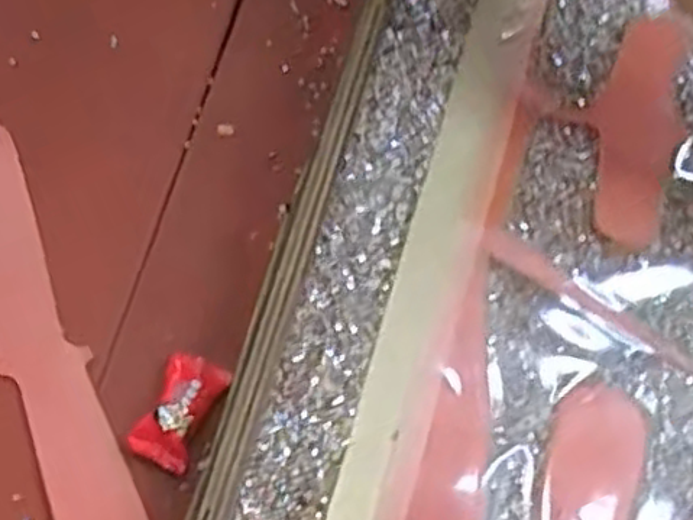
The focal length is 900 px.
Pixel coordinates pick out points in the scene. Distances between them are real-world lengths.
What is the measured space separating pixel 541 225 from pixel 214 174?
0.15 m

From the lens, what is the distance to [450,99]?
17.15 inches

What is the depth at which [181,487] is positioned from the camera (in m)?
0.36

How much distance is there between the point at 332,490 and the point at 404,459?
33mm

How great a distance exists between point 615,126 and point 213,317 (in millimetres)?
198

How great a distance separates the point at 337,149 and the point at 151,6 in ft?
0.43

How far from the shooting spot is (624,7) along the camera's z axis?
1.552 feet

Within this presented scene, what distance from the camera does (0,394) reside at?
36.9cm

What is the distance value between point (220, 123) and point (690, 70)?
214mm

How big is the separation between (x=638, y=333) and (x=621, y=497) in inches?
2.82

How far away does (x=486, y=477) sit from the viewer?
37.1 centimetres

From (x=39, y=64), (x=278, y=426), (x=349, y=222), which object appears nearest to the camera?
(x=278, y=426)

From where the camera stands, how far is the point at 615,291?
415 mm

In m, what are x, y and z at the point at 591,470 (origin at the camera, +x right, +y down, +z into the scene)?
(0.097, 0.086, 0.380)

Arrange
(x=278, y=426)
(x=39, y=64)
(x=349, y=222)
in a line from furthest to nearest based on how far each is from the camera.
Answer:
1. (x=39, y=64)
2. (x=349, y=222)
3. (x=278, y=426)

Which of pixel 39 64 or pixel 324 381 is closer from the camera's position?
pixel 324 381

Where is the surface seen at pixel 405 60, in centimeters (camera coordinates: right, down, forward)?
(2.3, -8.6, 43.2)

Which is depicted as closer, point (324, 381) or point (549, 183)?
point (324, 381)

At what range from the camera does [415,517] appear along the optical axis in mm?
357

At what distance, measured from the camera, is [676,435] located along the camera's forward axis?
0.39 metres

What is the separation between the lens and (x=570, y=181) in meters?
0.43

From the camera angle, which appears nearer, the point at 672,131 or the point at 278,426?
the point at 278,426

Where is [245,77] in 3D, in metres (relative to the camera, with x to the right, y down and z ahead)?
(-0.050, -0.086, 0.449)
